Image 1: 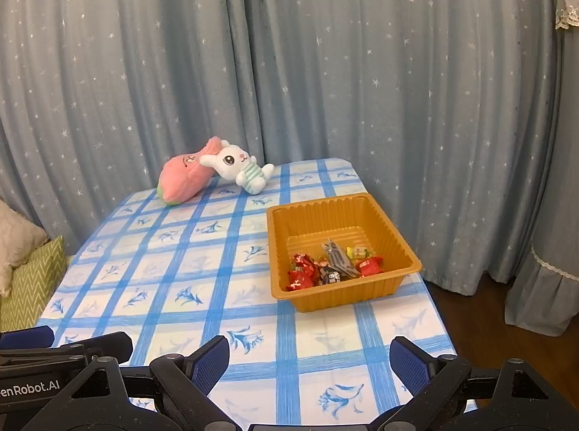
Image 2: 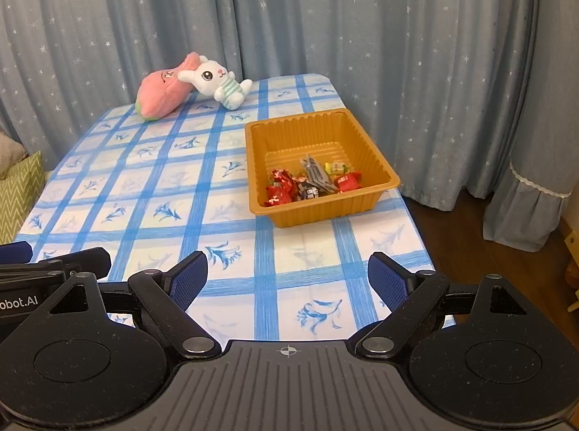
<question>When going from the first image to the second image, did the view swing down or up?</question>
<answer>down</answer>
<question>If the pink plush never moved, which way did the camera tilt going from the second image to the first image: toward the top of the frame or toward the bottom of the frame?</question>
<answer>toward the top of the frame</answer>
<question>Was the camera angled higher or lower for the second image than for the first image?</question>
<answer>lower</answer>
